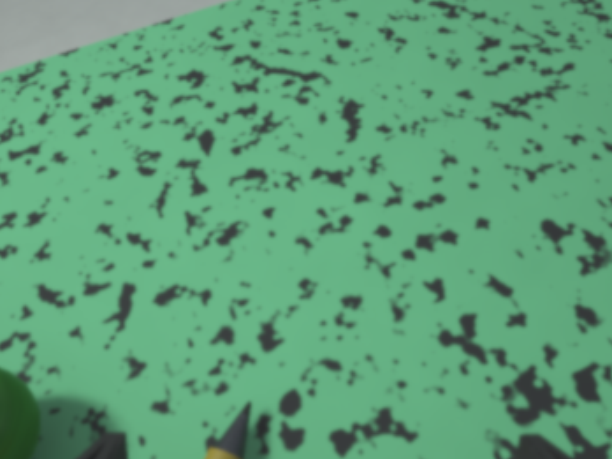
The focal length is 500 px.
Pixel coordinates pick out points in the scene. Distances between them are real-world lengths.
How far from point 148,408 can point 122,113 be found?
6.36 inches

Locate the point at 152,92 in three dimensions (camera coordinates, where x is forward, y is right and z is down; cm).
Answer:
(27.0, -8.2, -7.3)

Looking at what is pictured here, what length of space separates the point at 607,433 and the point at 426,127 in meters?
0.146

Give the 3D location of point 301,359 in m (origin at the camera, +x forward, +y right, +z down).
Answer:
(0.170, -0.002, 0.045)

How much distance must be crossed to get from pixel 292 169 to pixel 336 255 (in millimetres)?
52

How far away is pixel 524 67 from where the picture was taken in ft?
0.872

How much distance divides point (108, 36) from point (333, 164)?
1625mm

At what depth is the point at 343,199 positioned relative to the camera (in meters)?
0.215

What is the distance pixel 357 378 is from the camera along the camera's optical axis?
16.5cm

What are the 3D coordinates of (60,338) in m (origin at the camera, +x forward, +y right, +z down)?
(0.179, -0.091, 0.040)

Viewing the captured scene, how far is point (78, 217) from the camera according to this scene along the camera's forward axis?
216mm

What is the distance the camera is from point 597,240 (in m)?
0.196

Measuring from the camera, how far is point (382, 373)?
166 millimetres

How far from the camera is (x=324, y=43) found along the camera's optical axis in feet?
0.951

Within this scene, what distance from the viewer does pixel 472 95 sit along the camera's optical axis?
254 mm

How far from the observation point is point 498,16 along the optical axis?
0.296m
